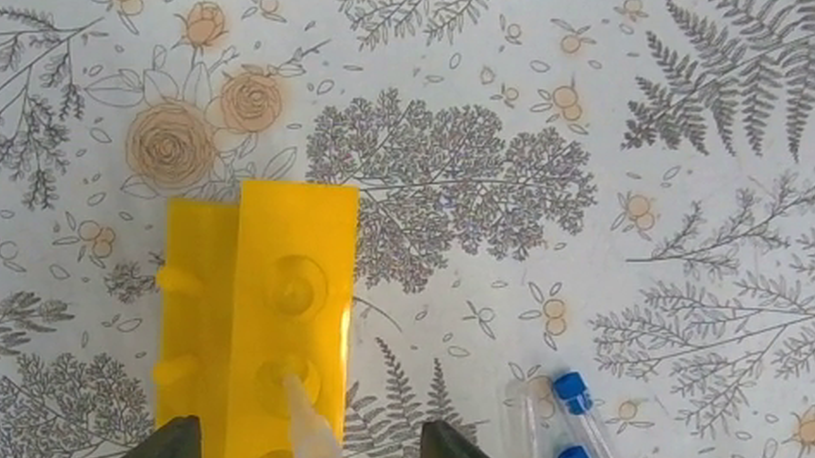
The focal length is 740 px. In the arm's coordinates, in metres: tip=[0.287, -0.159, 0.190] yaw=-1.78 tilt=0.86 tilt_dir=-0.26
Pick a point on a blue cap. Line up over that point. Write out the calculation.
Blue cap: at (569, 388)
Spot straight below the gripper: (300, 397)
Offset right in the image ≈ 0.121 m
Offset up in the image ≈ -0.004 m
Image right, in the arm's axes = (cos(yaw), sin(yaw)) = (cos(-1.78), sin(-1.78)) = (-0.208, -0.978)
Image up, in the arm's axes = (-sin(yaw), cos(yaw)) = (0.978, -0.208)
Move = offset right · image right + offset up · image up = 0.121 · (-0.208, -0.978) + (-0.004) · (0.978, -0.208) = (-0.029, -0.118) m
Goal = tip + move = (0.287, -0.159) + (-0.029, -0.118) = (0.258, -0.277) m
Distance to move = √((-0.029)² + (-0.118)²) = 0.122 m
Lined up to begin with (within 0.02 m)? 0.122 ≥ 0.02, so no
